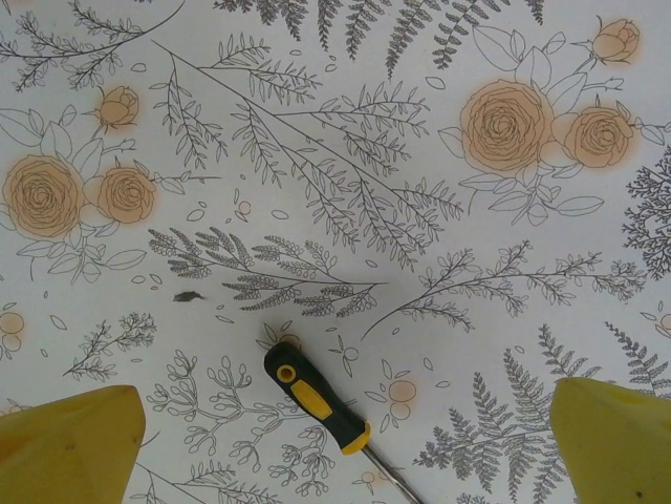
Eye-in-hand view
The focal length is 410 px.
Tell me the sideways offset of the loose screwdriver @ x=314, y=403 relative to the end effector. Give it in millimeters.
13 mm left.
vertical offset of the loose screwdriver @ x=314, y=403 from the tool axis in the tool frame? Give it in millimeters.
68 mm down.
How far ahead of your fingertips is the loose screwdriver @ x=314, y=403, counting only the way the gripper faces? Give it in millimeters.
65 mm.
